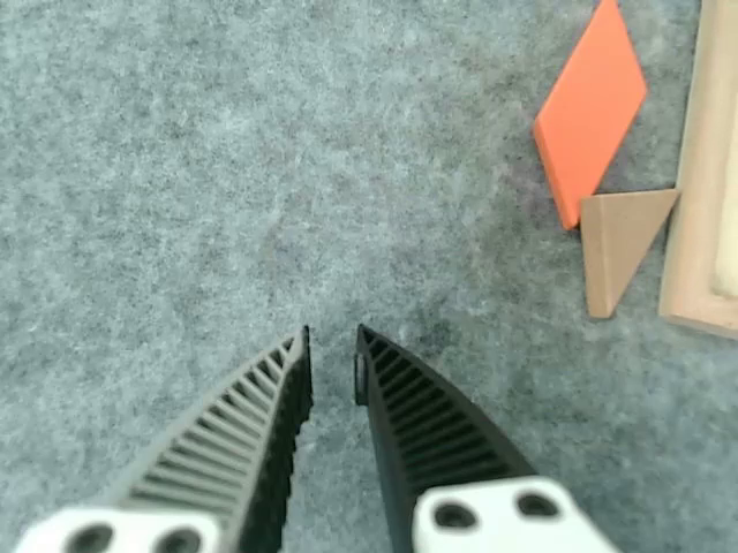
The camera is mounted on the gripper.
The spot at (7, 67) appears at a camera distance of 17.4 centimetres.
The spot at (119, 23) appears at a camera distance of 17.7 centimetres.
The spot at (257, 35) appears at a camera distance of 17.7 centimetres.
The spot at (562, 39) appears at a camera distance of 18.0 centimetres.
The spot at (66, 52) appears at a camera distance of 17.5 centimetres.
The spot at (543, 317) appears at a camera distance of 17.1 centimetres.
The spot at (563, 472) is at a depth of 16.6 centimetres.
